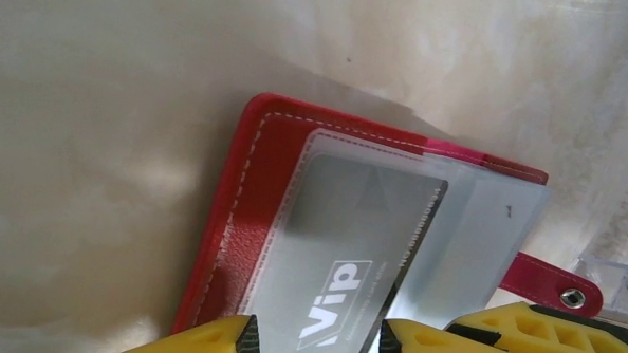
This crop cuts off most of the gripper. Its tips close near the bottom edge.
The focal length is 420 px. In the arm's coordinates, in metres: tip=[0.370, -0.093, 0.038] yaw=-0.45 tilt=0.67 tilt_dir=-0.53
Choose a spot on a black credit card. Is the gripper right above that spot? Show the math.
Black credit card: pixel (345, 256)
Going straight down, the gripper lands at: (282, 298)
Gap right in the image ≈ 0.020 m
Gap up in the image ≈ 0.005 m
Image right, in the arm's axes = (cos(yaw), sin(yaw)) = (cos(-0.45), sin(-0.45)) = (0.900, -0.435)
Image up, in the arm's axes = (-sin(yaw), cos(yaw)) = (0.435, 0.900)
Move = gap right × image right + gap up × image up = 0.020 × (0.900, -0.435) + 0.005 × (0.435, 0.900) = (0.020, -0.004) m
Target = tip + move = (0.370, -0.093) + (0.020, -0.004) = (0.390, -0.097) m
Length of the move = √(0.020² + (-0.004)²) = 0.02040 m
Lined up (within 0.02 m)? 0.02040 ≥ 0.02, so no
